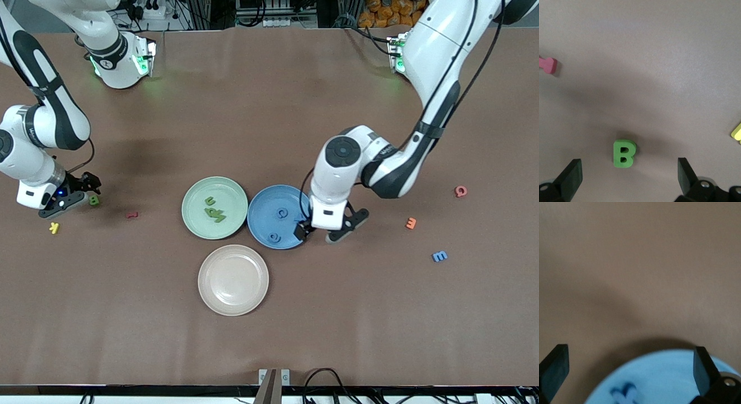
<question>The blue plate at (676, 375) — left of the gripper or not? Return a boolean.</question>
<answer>False</answer>
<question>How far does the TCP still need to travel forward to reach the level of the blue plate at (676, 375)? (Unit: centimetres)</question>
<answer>Around 6.0 cm</answer>
